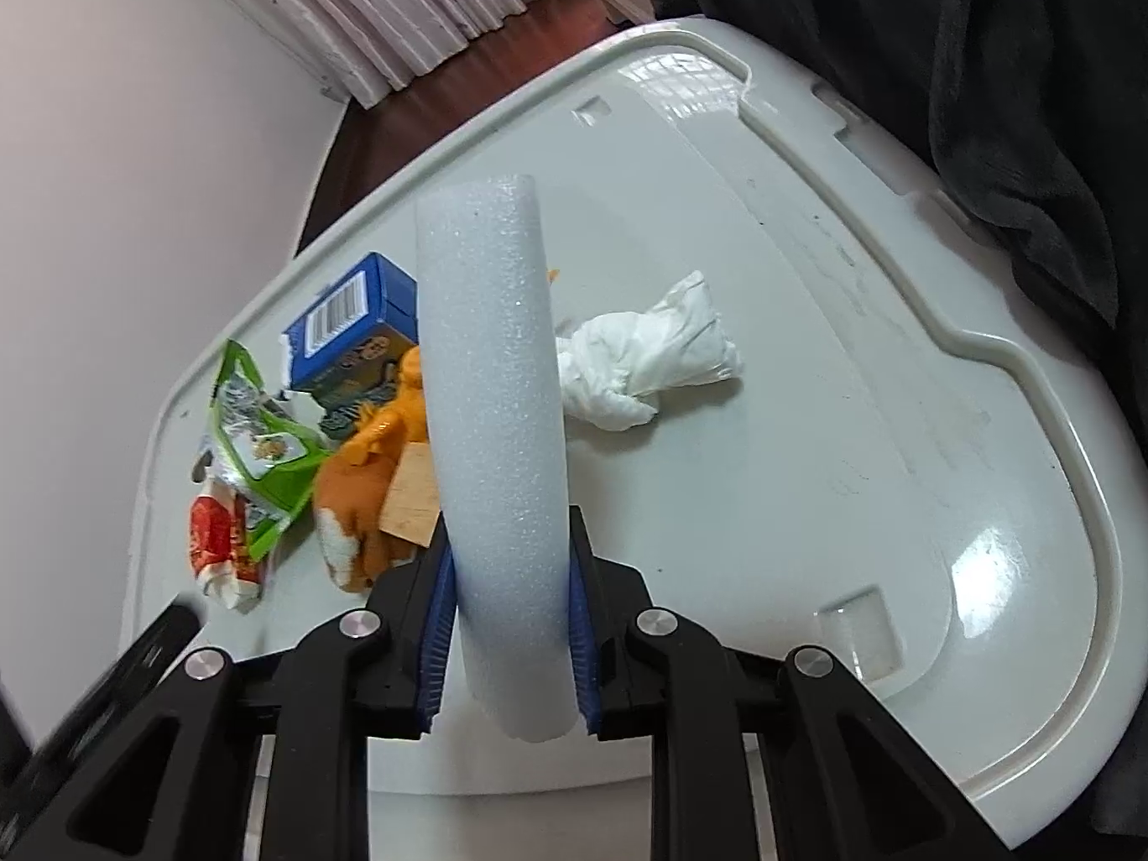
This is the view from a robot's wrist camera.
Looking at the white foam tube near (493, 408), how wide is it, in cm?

2.6 cm

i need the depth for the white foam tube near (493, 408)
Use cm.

9.5 cm

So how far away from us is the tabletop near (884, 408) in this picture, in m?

0.125 m

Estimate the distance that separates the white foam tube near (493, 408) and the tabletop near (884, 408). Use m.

0.119 m

